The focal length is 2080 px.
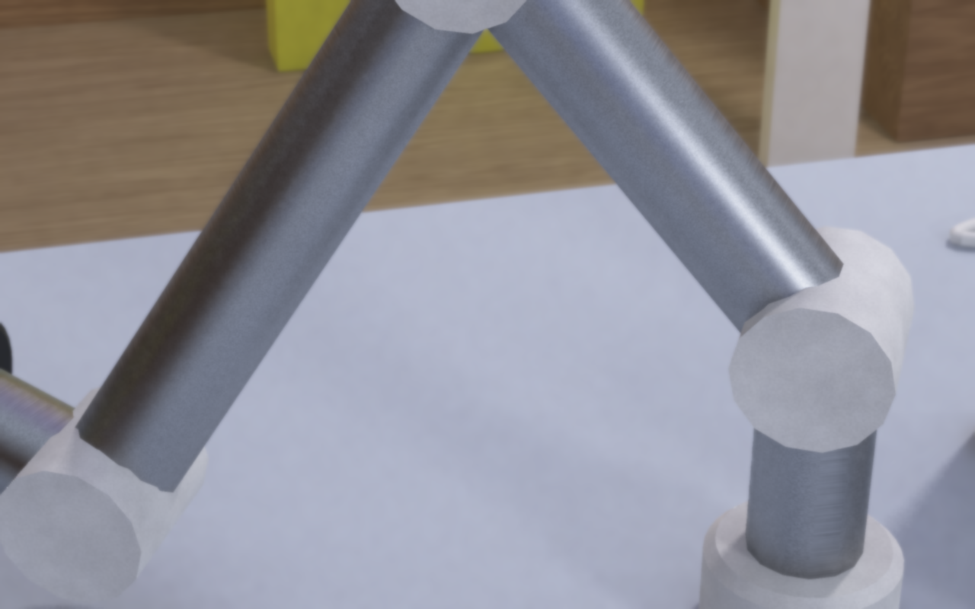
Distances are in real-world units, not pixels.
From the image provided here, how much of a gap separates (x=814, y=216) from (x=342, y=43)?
1.366 feet

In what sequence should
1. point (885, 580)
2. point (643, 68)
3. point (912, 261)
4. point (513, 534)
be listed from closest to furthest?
point (643, 68), point (885, 580), point (513, 534), point (912, 261)

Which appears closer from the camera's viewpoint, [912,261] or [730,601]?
[730,601]

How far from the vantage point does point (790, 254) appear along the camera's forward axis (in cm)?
64.3

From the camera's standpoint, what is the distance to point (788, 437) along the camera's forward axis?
65.7cm

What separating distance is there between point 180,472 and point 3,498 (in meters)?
0.058

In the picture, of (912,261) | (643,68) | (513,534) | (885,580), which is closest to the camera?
(643,68)

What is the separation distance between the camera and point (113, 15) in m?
3.186

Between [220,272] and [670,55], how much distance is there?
0.156 metres

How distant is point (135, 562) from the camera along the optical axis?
0.674m

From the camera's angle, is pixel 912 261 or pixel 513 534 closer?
pixel 513 534

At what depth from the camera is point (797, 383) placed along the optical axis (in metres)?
0.647

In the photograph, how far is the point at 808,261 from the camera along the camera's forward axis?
64.6cm

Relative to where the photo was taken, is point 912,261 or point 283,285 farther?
point 912,261

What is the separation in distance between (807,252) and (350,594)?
212mm

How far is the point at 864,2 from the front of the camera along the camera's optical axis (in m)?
2.634

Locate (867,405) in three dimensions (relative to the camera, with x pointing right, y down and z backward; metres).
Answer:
(0.118, 0.031, -0.644)

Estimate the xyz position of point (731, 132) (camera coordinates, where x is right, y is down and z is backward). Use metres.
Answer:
(0.075, -0.053, -0.644)

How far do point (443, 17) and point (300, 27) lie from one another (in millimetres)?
2402

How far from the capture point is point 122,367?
0.677 metres

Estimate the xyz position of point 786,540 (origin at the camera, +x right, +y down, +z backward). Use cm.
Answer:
(9.9, 7.8, -68.7)

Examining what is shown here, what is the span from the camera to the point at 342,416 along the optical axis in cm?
84.2

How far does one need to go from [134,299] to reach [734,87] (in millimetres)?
2138
